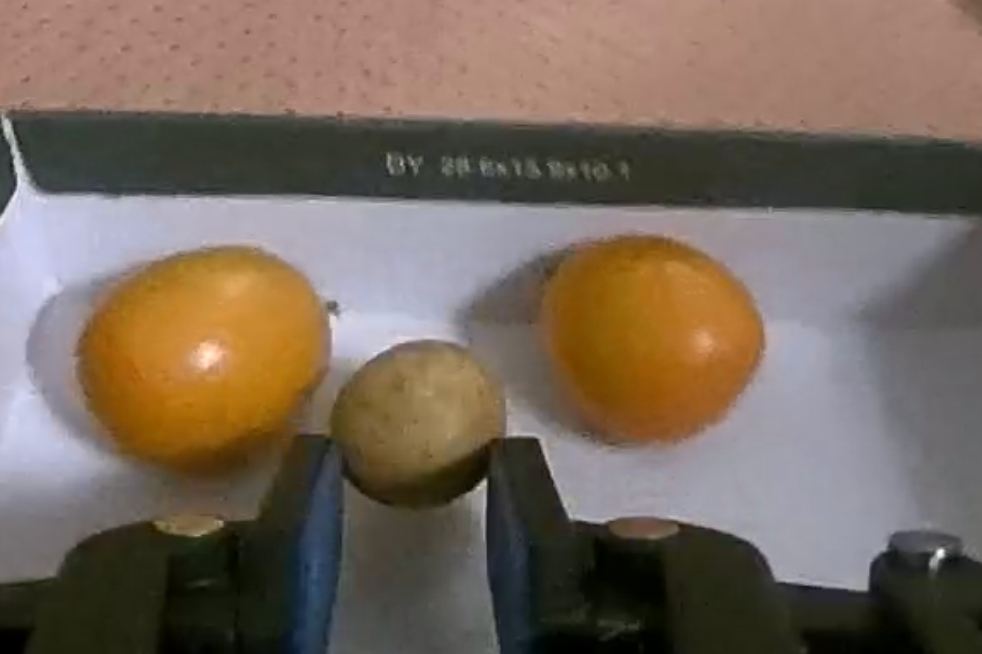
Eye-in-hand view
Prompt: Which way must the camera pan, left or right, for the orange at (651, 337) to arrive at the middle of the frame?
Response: right

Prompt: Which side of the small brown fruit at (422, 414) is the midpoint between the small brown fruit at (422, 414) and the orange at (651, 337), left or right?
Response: right

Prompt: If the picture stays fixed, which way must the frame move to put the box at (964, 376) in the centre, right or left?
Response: right

